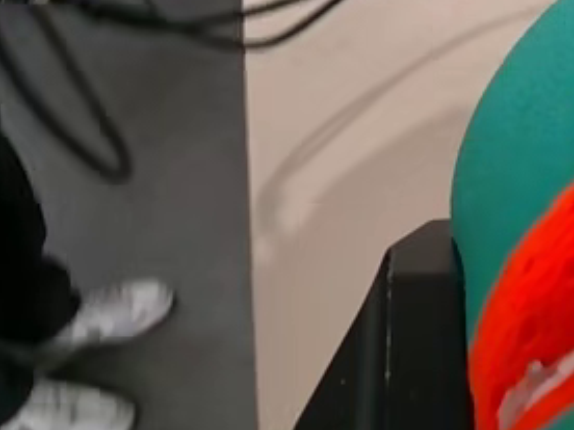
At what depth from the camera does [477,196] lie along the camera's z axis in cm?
7.1

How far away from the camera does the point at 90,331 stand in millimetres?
1173

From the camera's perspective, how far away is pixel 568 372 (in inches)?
2.35

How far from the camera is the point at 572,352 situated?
6.0 cm

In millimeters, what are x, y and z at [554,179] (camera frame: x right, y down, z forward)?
(21, -3, 61)

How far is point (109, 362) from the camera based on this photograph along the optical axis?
1177mm

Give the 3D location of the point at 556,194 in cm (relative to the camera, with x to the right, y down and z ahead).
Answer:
(2.0, -0.2, 6.0)

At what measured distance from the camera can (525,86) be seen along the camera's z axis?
6.9 centimetres

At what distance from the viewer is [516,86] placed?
7.1 centimetres

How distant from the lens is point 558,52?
67 mm

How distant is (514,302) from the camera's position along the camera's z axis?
0.060 metres

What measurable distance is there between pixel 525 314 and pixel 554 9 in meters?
0.031

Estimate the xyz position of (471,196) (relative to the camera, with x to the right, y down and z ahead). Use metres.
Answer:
(0.017, -0.002, 0.073)
